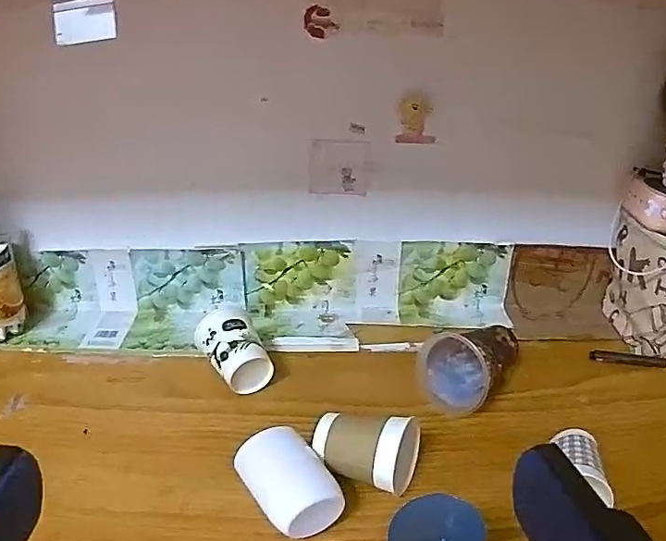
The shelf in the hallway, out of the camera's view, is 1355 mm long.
Can you tell how far the olive paper cup near <366, 450> is from the camera in cm? 46.2 centimeters
Taking depth into account, what's the distance between the panda-print cup near <234, 350> and the dark cup near <464, 368> in cm? 24.6 centimeters
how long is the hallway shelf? 1355 mm
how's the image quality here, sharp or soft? It's a bit soft and low-res, but the main objects are still easy to make out.
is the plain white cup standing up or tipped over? tipped on its side
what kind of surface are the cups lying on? They're on a wood-grain tabletop.
Between the white cup near <289, 483> and the olive paper cup near <366, 450>, how far is it in cm? 7.3 centimeters
